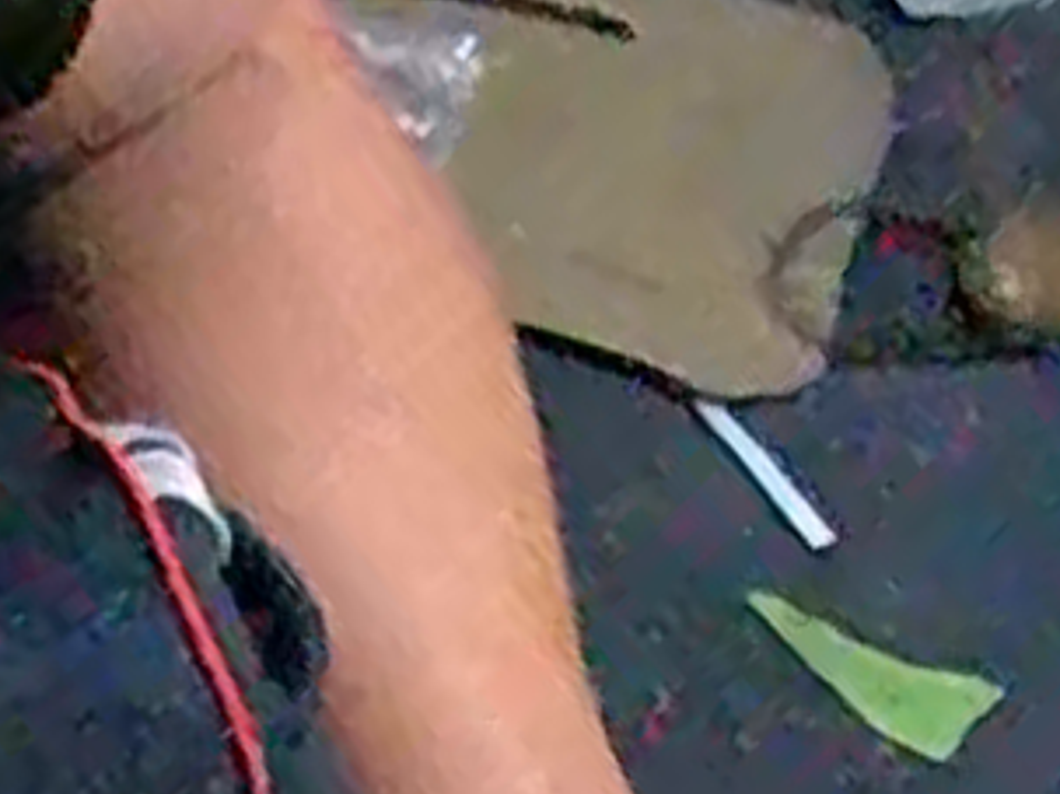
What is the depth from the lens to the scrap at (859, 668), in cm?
65.0
